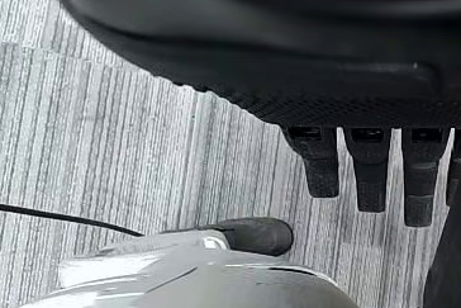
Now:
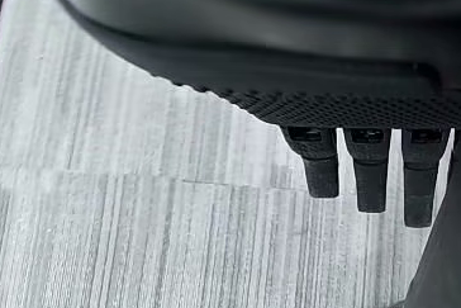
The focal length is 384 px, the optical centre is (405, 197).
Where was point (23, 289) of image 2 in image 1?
out of view
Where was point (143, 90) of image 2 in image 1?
out of view
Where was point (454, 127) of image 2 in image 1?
on the gripper
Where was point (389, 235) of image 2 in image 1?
[211, 149]
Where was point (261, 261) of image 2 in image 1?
[28, 166]
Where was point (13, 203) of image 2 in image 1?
out of view
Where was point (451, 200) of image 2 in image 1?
on the gripper
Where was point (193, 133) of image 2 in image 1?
out of view
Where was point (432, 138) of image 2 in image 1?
on the gripper
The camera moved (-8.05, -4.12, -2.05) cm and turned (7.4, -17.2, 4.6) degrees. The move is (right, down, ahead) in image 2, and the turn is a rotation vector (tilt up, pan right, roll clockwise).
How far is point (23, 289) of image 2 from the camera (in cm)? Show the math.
Match in image 1: out of view, so can't triangulate
Depth by eye ≈ 60.3 cm
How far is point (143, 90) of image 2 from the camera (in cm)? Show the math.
Match in image 1: out of view, so can't triangulate
Depth by eye ≈ 67.7 cm
